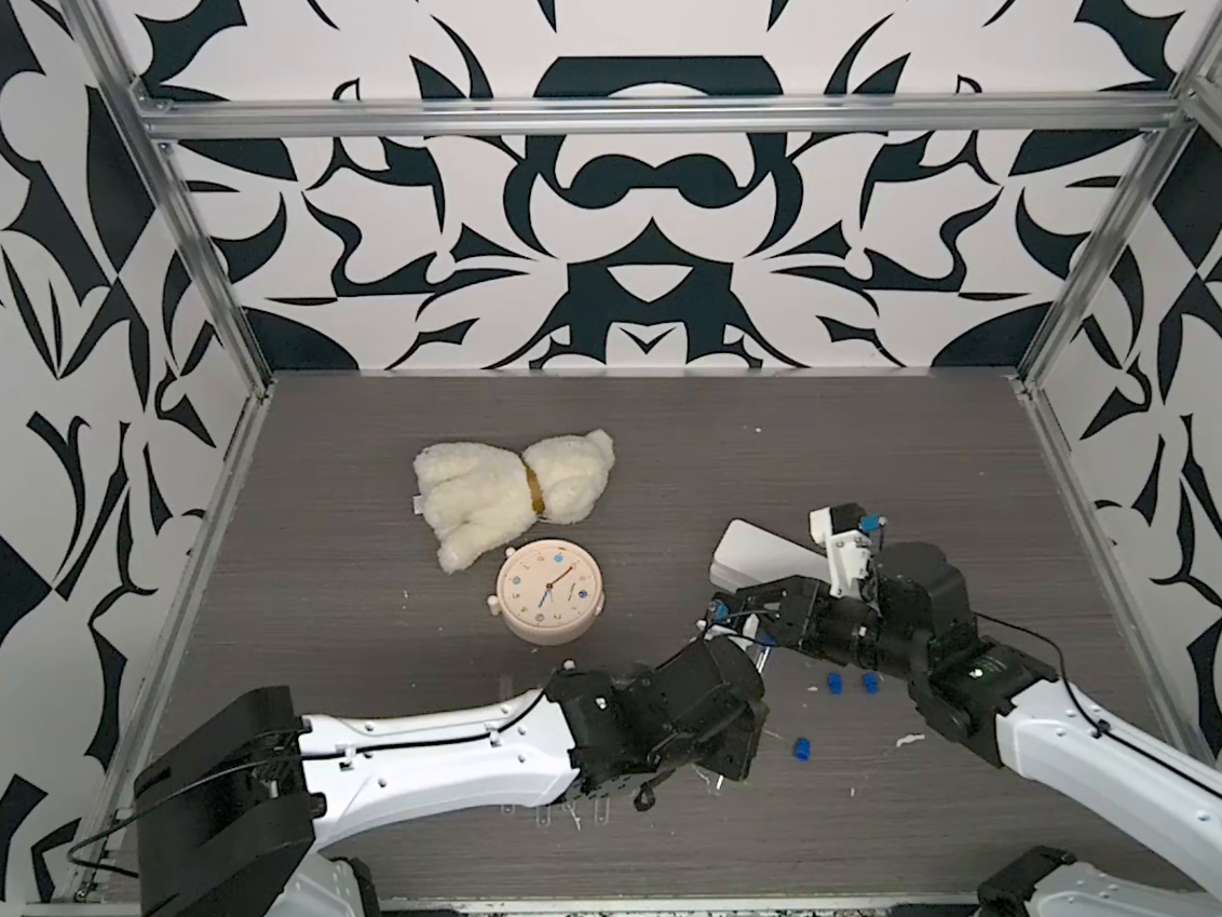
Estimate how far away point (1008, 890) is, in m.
0.67
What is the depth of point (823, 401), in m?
1.22
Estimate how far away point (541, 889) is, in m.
0.80
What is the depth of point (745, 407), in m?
1.26
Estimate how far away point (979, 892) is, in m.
0.70
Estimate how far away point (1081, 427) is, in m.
1.16
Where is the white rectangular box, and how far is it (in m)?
(745, 555), 0.988 m
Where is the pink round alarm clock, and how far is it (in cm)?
(550, 590), 96.9 cm
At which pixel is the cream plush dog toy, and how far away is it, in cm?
(473, 497), 96.4 cm
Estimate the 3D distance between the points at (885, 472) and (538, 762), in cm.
74.6
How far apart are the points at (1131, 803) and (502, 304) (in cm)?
93.2
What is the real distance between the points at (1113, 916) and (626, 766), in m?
0.36
